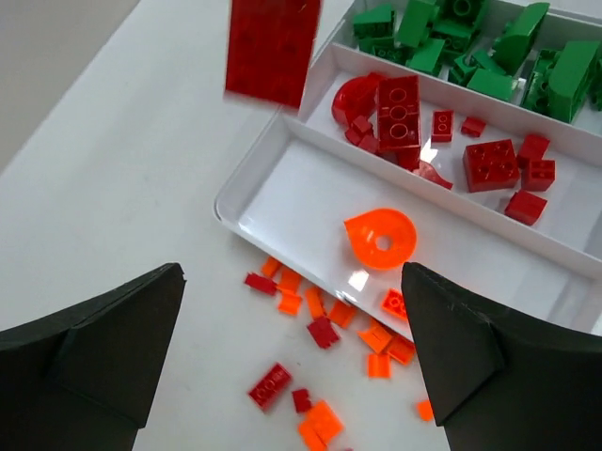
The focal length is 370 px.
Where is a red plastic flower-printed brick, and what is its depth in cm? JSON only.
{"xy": [490, 162], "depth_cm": 26.7}
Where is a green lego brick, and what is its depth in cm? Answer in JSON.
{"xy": [494, 85], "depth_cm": 27.1}
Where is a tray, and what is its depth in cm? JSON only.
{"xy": [302, 180], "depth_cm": 32.5}
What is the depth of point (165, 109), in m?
0.407
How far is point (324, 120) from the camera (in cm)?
33.7
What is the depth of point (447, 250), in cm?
27.4
